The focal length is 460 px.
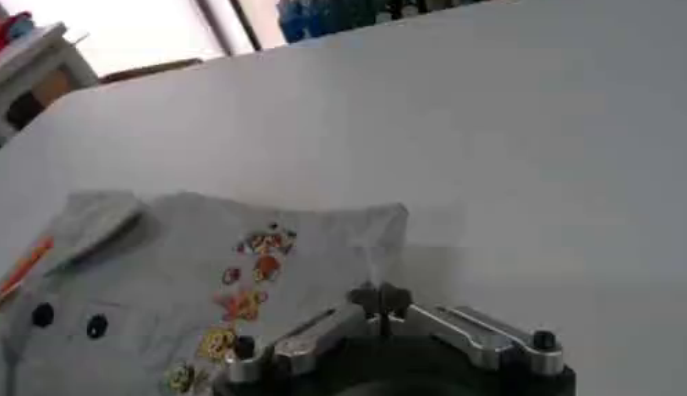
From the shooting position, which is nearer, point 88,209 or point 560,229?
point 560,229

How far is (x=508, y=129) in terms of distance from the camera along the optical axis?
0.30 metres

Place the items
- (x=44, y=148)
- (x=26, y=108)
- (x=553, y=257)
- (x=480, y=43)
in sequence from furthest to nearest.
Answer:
(x=26, y=108) → (x=44, y=148) → (x=480, y=43) → (x=553, y=257)

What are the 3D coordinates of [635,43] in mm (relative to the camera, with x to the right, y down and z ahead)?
(210, -111, 315)

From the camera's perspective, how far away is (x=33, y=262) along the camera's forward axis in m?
0.37

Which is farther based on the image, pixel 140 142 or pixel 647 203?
pixel 140 142

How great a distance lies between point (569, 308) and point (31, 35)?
4.476 ft

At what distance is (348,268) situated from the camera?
25.4 cm

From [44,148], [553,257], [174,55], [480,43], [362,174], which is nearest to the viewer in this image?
[553,257]

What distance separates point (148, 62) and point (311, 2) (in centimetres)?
157.2

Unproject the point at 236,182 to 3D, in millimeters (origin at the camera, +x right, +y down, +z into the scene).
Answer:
(-84, -12, 367)

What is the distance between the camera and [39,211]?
453mm

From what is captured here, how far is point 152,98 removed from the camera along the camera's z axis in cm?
55.6

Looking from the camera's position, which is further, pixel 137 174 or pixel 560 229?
pixel 137 174

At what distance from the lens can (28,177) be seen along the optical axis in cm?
52.2

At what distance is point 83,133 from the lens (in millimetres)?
555

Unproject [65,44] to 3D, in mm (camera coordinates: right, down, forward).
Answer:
(-692, -381, 1169)

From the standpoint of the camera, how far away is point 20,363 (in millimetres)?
299

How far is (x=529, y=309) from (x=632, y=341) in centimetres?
4.3

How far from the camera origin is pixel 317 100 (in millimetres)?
416

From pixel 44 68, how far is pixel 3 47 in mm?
123

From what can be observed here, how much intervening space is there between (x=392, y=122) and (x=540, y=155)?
0.388 feet

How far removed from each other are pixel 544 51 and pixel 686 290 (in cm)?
22.0
